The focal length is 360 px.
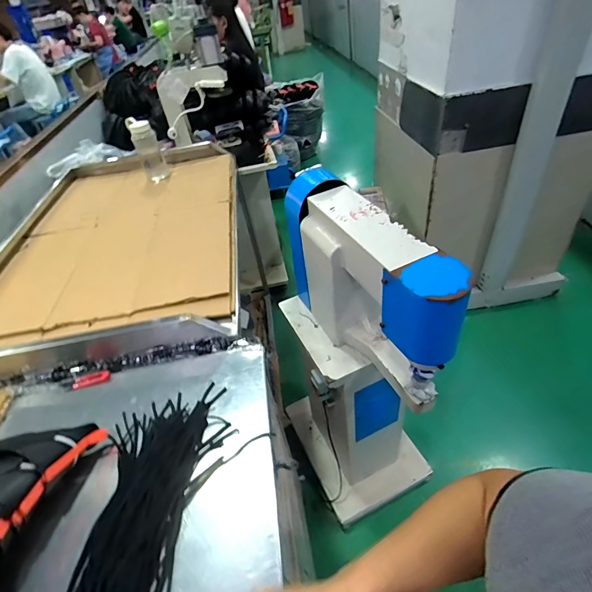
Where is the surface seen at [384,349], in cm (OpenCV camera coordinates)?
(18.2, 11.0, 74.7)

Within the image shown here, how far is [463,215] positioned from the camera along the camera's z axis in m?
1.36

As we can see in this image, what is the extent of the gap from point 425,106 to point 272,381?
112.1 cm

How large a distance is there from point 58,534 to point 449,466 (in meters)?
1.12

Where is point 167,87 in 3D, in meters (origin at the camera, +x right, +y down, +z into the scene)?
(-0.491, -0.798, 1.382)

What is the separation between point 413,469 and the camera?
3.897ft

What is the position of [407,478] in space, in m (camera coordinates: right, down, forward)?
(0.365, 0.597, 1.185)

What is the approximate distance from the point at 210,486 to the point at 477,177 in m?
1.21

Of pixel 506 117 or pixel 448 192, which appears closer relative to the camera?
pixel 506 117

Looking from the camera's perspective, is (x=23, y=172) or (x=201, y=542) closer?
(x=201, y=542)

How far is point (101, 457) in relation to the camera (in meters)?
0.57

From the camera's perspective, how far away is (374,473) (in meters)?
1.18

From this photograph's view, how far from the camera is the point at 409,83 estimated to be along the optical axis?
1276 mm

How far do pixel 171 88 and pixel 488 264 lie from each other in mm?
1435

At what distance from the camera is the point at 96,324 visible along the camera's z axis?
744 mm

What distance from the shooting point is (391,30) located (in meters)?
1.30

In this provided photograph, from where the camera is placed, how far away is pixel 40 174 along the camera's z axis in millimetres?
1255

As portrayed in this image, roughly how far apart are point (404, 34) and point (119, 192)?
110.3 centimetres

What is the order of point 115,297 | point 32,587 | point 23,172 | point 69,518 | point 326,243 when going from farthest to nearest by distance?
point 23,172, point 115,297, point 326,243, point 69,518, point 32,587

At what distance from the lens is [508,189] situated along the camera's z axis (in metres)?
1.21

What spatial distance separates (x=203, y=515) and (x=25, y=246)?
0.91 m

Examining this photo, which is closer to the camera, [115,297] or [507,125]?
[115,297]

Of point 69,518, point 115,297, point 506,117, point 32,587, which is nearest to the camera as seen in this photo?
point 32,587
